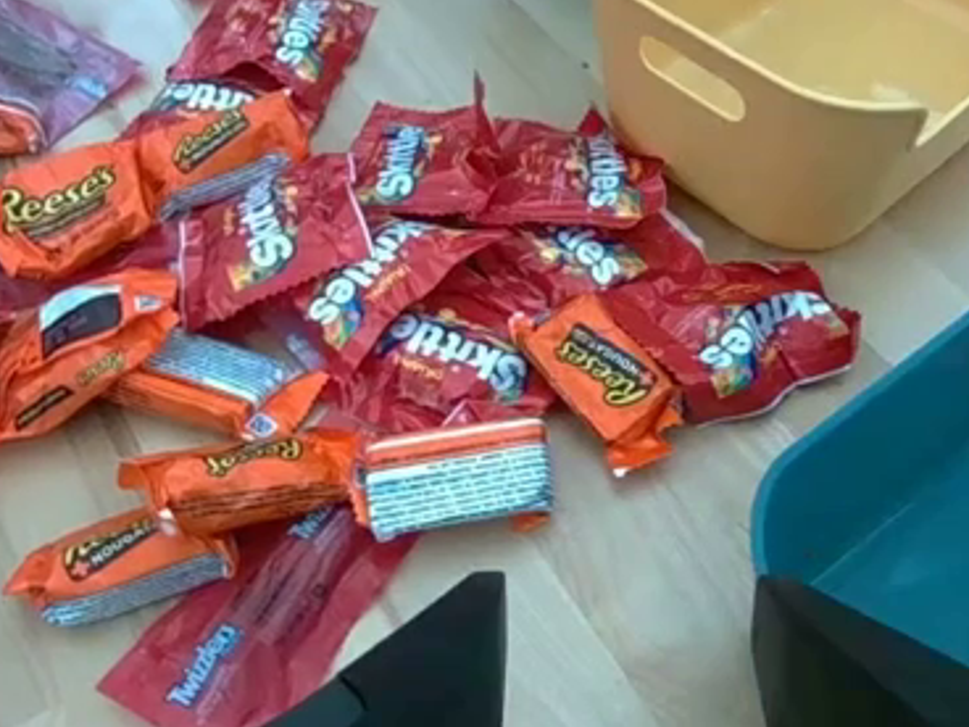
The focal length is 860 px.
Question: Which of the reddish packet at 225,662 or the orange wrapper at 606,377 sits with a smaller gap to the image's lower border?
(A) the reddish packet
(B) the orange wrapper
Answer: (A)

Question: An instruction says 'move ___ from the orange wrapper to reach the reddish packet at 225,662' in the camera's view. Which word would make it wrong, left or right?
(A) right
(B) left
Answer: (A)

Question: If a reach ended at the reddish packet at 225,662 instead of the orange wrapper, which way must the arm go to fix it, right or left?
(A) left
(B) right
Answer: (B)

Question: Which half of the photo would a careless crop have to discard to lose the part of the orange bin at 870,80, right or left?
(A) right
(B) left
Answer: (A)

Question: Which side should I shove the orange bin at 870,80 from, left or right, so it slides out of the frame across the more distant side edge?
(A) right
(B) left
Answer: (A)

